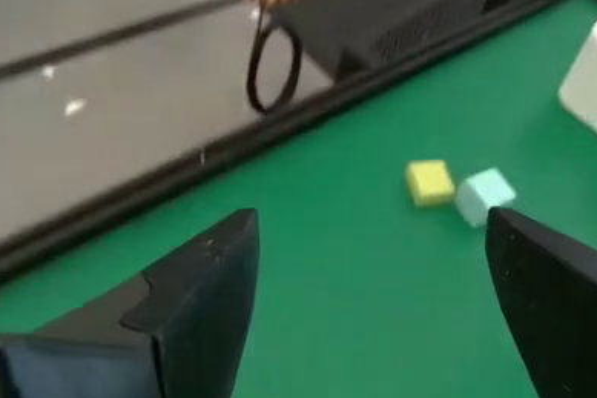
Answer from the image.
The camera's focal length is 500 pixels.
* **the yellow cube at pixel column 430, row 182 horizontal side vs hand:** right
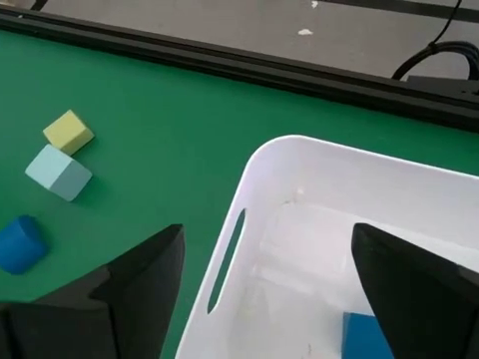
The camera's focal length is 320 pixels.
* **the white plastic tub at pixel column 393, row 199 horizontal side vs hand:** right
